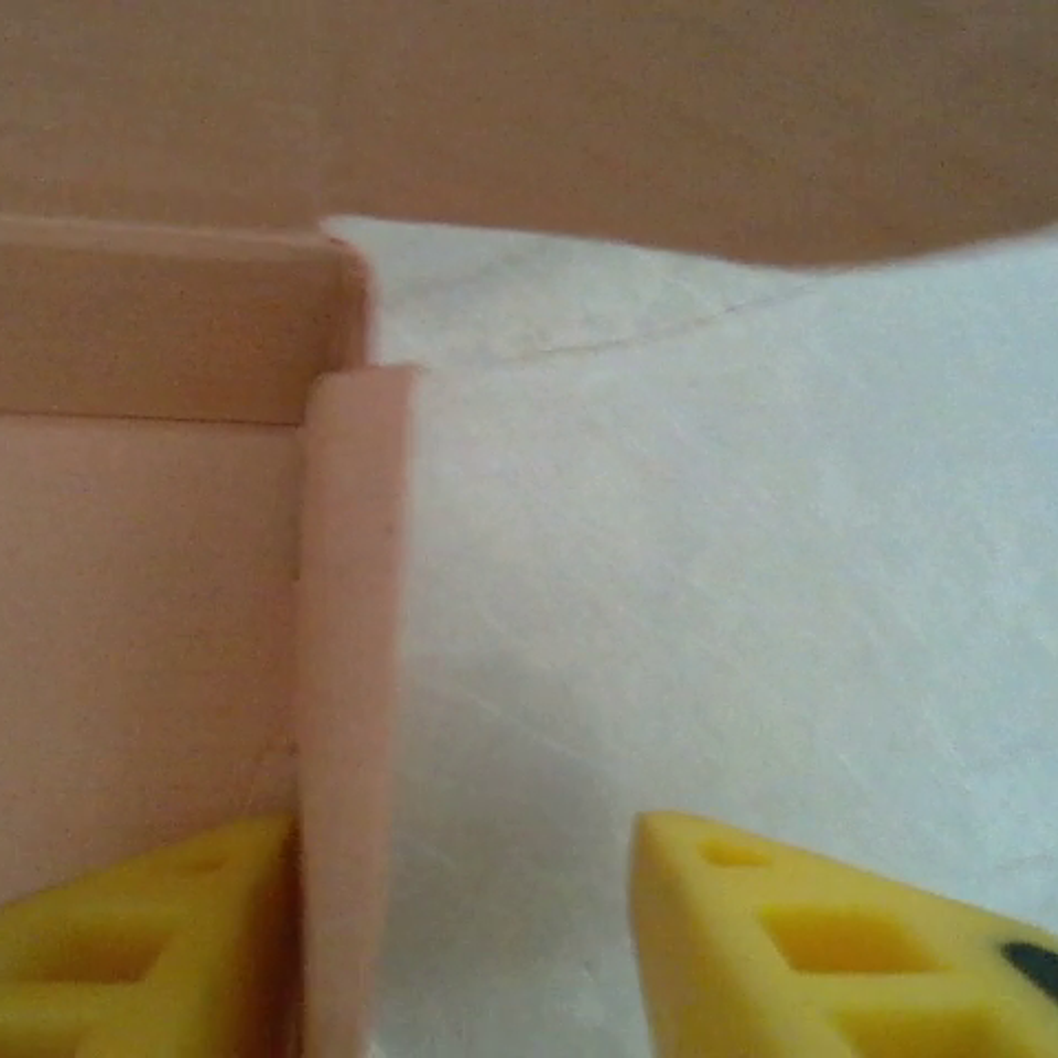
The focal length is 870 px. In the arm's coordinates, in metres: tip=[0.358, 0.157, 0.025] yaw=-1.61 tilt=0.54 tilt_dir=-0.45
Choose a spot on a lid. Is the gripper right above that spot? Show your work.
Lid: at (763, 131)
Spot straight below the gripper: (445, 829)
Offset right in the picture ≈ 0.042 m
Offset up in the picture ≈ 0.087 m
Picture right, in the arm's axes = (cos(yaw), sin(yaw)) = (cos(-1.61), sin(-1.61)) = (-0.039, -0.999)
Picture up, in the arm's axes = (-sin(yaw), cos(yaw)) = (0.999, -0.039)
Move = offset right * picture right + offset up * picture up = 0.042 * (-0.039, -0.999) + 0.087 * (0.999, -0.039) = (0.085, -0.045) m
Goal = tip + move = (0.358, 0.157) + (0.085, -0.045) = (0.443, 0.112) m
Distance to move = sqrt(0.085^2 + (-0.045)^2) = 0.096 m
Lined up (within 0.02 m)? 0.096 >= 0.02, so no
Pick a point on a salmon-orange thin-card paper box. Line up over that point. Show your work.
Salmon-orange thin-card paper box: at (82, 494)
Spot straight below the gripper: (445, 829)
Offset right in the picture ≈ -0.040 m
Offset up in the picture ≈ 0.039 m
Picture right, in the arm's axes = (cos(yaw), sin(yaw)) = (cos(-1.61), sin(-1.61)) = (-0.039, -0.999)
Picture up, in the arm's axes = (-sin(yaw), cos(yaw)) = (0.999, -0.039)
Move = offset right * picture right + offset up * picture up = -0.040 * (-0.039, -0.999) + 0.039 * (0.999, -0.039) = (0.041, 0.038) m
Goal = tip + move = (0.358, 0.157) + (0.041, 0.038) = (0.399, 0.195) m
Distance to move = sqrt(0.041^2 + 0.038^2) = 0.056 m
Lined up before the move (within 0.02 m)? 0.056 >= 0.02, so no
